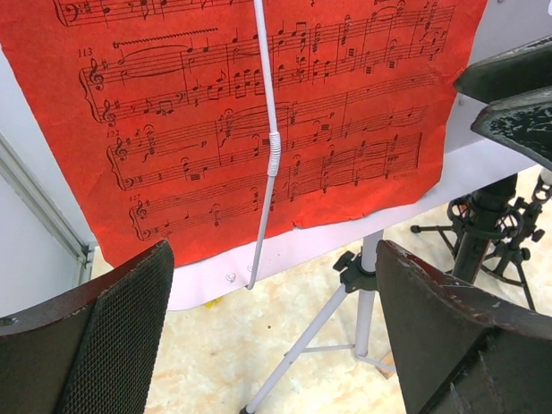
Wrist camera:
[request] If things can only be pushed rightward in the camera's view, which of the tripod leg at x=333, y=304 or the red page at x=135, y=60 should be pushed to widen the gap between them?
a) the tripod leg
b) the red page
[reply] a
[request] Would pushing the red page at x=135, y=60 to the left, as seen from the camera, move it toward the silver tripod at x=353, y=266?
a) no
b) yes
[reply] a
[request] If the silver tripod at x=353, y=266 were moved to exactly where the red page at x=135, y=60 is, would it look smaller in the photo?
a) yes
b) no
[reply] b
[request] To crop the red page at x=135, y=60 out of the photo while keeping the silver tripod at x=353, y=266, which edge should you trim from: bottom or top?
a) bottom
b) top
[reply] b
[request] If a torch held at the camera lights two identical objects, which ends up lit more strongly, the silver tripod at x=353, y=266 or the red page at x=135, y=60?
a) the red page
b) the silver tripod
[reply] a
